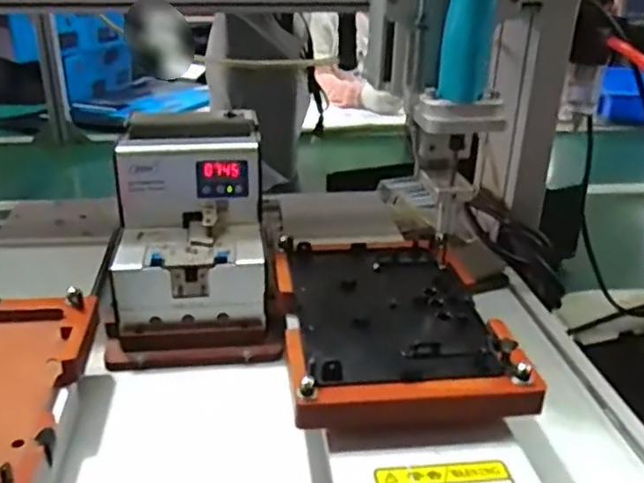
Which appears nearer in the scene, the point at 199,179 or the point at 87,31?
the point at 199,179

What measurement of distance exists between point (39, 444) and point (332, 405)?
170 millimetres

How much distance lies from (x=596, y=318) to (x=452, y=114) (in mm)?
508

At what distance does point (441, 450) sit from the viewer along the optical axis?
414 mm

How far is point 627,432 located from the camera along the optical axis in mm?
481

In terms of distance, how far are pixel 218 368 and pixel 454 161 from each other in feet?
0.835

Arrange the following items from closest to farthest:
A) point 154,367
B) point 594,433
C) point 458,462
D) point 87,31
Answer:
1. point 458,462
2. point 594,433
3. point 154,367
4. point 87,31

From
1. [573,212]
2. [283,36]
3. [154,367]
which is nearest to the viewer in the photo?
[154,367]

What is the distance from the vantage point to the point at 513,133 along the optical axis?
68.1 cm

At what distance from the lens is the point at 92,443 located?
45.6 cm

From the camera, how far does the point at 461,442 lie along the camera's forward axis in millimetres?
419

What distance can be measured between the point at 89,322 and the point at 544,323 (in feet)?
1.301

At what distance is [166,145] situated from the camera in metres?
0.560

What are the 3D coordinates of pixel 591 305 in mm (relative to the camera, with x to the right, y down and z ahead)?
(356, 84, 883)

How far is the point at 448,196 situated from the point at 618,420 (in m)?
0.207

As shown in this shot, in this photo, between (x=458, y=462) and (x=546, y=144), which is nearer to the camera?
(x=458, y=462)

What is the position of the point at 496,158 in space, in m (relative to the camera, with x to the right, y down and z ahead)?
(0.191, -0.091, 0.725)

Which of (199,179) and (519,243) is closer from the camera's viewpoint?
(199,179)

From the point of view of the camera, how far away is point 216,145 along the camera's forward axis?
0.568m

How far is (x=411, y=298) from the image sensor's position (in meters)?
0.517

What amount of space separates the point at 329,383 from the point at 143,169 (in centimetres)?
26.6

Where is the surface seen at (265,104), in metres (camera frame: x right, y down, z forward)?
(-0.113, -0.274, 1.313)

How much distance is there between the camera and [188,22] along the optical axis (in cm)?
224.6
